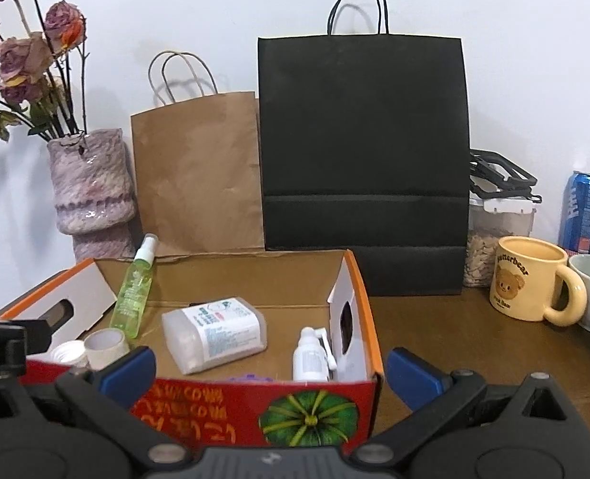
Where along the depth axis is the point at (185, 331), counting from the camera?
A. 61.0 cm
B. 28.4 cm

B. 28.4 cm

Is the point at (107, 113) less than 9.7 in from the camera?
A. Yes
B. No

B. No

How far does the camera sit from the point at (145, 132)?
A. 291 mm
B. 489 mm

B. 489 mm

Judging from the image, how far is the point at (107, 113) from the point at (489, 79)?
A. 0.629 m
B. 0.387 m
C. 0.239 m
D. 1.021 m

A. 0.629 m

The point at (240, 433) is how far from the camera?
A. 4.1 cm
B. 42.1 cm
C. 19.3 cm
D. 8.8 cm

C. 19.3 cm

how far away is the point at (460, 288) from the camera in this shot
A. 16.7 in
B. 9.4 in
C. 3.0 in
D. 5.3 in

A. 16.7 in

